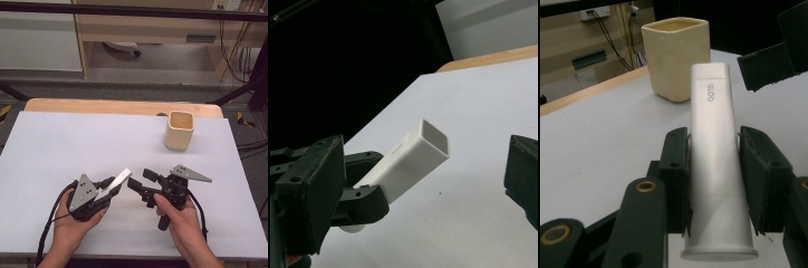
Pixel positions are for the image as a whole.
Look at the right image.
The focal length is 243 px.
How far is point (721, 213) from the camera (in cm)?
7.6
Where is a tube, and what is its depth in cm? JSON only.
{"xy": [711, 112], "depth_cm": 9.6}
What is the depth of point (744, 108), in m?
0.356
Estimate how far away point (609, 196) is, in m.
0.240
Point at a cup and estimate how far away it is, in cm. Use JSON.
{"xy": [675, 57], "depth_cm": 33.4}
